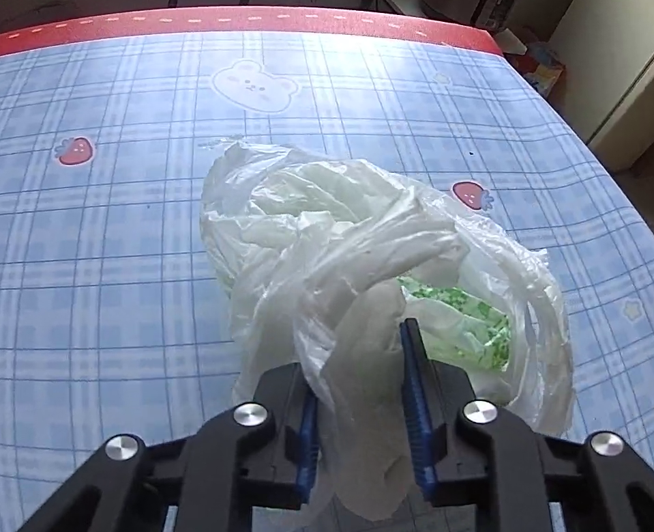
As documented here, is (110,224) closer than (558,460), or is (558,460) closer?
(558,460)

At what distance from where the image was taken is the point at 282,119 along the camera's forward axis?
0.277 m

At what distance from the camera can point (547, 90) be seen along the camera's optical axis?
1303 millimetres

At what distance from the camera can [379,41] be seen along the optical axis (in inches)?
13.62

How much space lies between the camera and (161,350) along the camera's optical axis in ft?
0.632

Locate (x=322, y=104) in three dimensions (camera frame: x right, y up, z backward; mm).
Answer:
(-4, 118, -291)

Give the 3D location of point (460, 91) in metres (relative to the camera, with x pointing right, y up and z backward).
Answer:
(0.115, 0.151, -0.331)

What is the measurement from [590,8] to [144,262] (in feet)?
5.474

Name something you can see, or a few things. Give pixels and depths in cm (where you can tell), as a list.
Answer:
- crumpled white plastic bag (335, 232)
- blue checked tablecloth (21, 239): 20.1 cm

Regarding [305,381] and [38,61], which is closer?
[305,381]

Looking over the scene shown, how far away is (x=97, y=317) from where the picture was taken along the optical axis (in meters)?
0.193

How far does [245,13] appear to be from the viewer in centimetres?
33.8

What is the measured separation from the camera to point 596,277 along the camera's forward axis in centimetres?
25.7

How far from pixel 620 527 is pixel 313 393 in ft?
0.236

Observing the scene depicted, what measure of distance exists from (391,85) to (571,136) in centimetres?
17.2

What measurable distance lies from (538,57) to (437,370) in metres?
1.616

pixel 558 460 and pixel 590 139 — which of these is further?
pixel 590 139

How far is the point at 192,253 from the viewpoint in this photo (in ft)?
0.719
